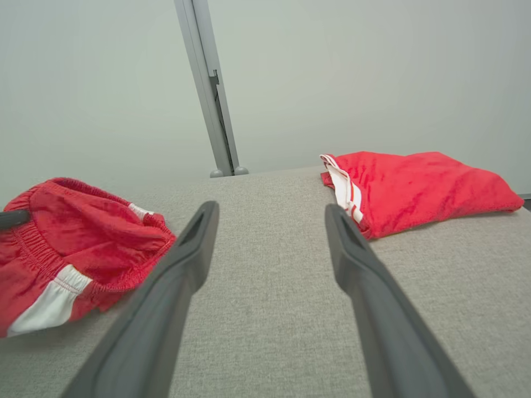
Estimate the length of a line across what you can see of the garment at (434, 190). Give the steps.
True size ~ 20.5 cm
Edge pixels: (335, 197), (508, 185)
Apparent size = sqrt((508 - 335)**2 + (197 - 185)**2) = 173 px
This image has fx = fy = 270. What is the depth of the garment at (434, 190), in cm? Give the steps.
Depth = focal length * true size / apparent size = 270 * 20.5 / 173 = 32.0 cm
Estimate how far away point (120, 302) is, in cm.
24.5
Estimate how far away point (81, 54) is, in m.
0.601
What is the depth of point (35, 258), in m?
0.205
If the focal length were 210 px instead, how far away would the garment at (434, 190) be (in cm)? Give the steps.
Depth = focal length * true size / apparent size = 210 * 20.5 / 173 = 24.9 cm
